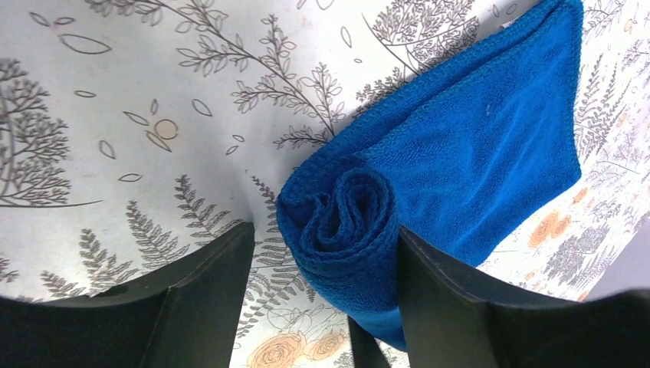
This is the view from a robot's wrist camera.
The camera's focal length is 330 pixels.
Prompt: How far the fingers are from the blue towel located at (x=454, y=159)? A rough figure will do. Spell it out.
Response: three inches

